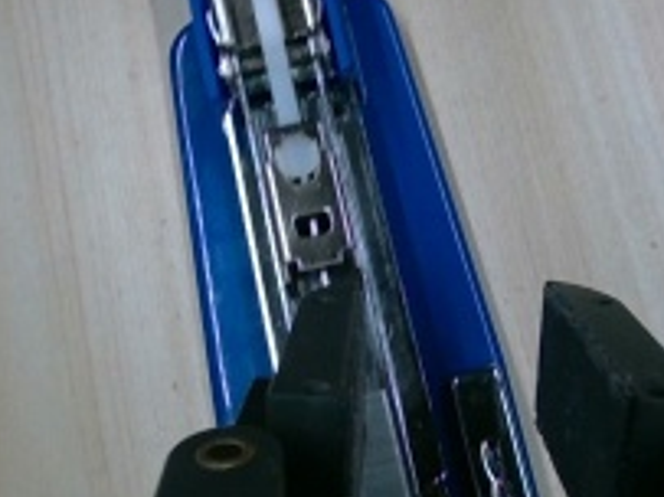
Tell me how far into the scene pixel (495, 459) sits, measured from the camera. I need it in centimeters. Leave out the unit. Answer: 12.5
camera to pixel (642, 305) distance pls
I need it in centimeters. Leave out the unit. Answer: 14.1
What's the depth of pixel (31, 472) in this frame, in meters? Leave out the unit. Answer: 0.149
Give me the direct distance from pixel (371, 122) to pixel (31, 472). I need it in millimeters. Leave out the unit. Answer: 100
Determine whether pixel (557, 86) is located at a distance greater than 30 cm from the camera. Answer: no
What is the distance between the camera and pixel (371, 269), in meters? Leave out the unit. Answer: 0.112
